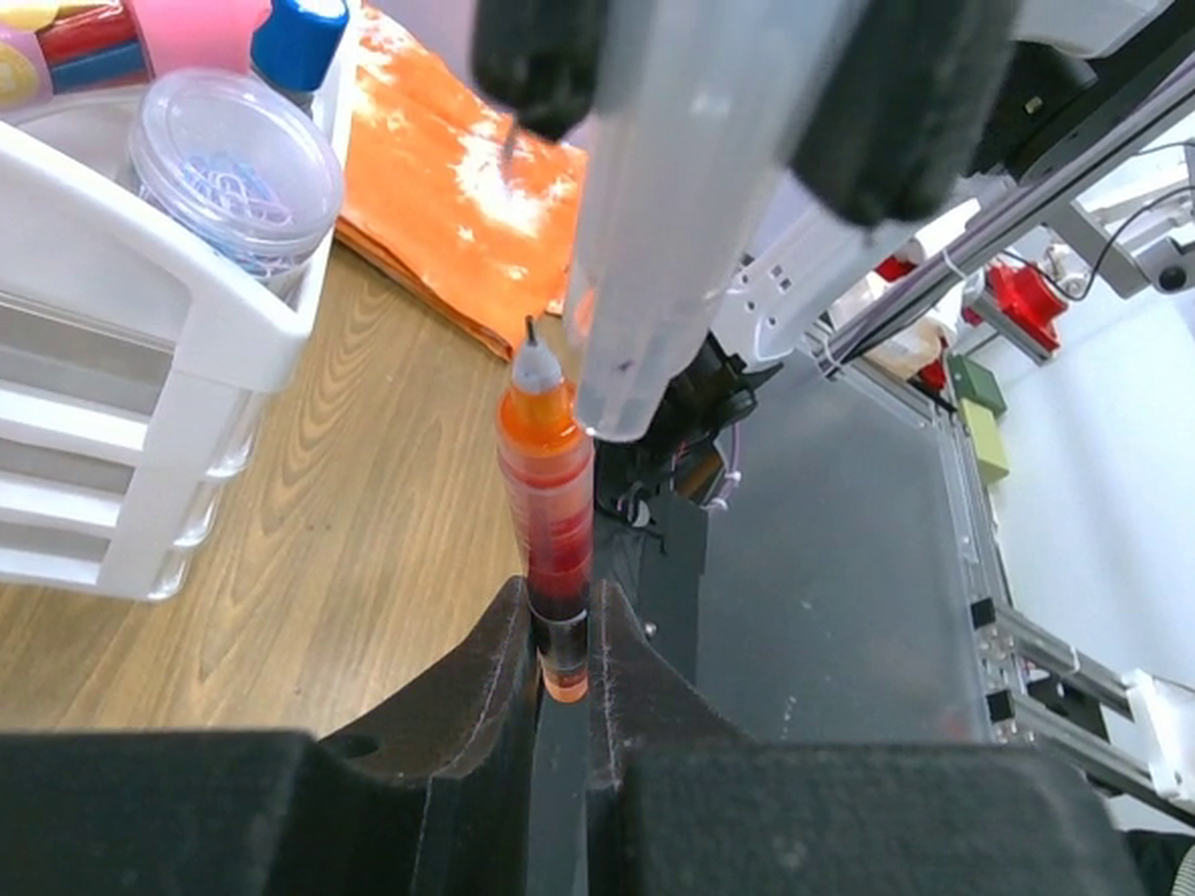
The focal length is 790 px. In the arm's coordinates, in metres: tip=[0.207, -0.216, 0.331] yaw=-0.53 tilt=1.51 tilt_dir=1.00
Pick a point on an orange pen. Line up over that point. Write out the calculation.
Orange pen: pixel (546, 453)
Going straight down, the gripper lands at: (213, 864)
Offset right in the picture ≈ -0.032 m, ignoring height (the point only appears right of the landing spot because of the viewpoint)
Offset up in the picture ≈ -0.013 m, ignoring height (the point only appears above the landing spot because of the viewpoint)
Picture right, in the arm's axes = (cos(yaw), sin(yaw)) = (cos(-0.53), sin(-0.53)) = (0.863, -0.506)
Picture up, in the arm's axes = (-sin(yaw), cos(yaw)) = (0.506, 0.863)
Move = offset right × picture right + offset up × picture up = -0.032 × (0.863, -0.506) + (-0.013) × (0.506, 0.863) = (-0.034, 0.005) m
Target = tip + move = (0.207, -0.216) + (-0.034, 0.005) = (0.173, -0.211) m
Distance to move = √((-0.034)² + 0.005²) = 0.034 m
Lined up already (within 0.02 m)? 0.034 ≥ 0.02, so no
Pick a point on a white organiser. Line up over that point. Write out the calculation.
White organiser: pixel (120, 358)
Going straight down, the gripper lands at: (213, 864)
Offset right in the picture ≈ -0.099 m
Offset up in the picture ≈ 0.116 m
Picture right, in the arm's axes = (cos(yaw), sin(yaw)) = (cos(-0.53), sin(-0.53)) = (0.863, -0.506)
Picture up, in the arm's axes = (-sin(yaw), cos(yaw)) = (0.506, 0.863)
Move = offset right × picture right + offset up × picture up = -0.099 × (0.863, -0.506) + 0.116 × (0.506, 0.863) = (-0.027, 0.150) m
Target = tip + move = (0.207, -0.216) + (-0.027, 0.150) = (0.180, -0.066) m
Distance to move = √((-0.027)² + 0.150²) = 0.152 m
Lined up already (within 0.02 m)? 0.152 ≥ 0.02, so no
